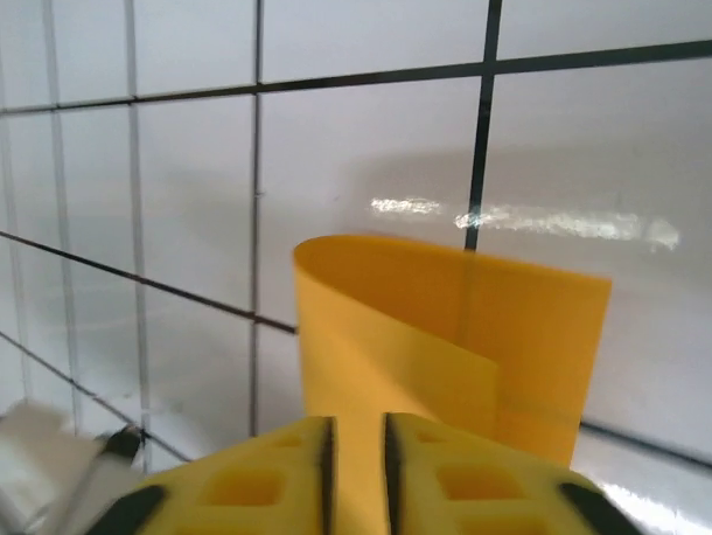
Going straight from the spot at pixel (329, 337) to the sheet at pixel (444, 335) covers 4.1 cm.
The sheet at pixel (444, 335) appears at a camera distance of 15.5 cm.
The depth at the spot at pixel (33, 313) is 37.8 cm.
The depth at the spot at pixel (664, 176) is 11.4 cm.
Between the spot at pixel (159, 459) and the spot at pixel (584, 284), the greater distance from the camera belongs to the spot at pixel (159, 459).
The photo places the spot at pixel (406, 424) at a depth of 8.3 cm.
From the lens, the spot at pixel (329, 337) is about 16.8 cm away.
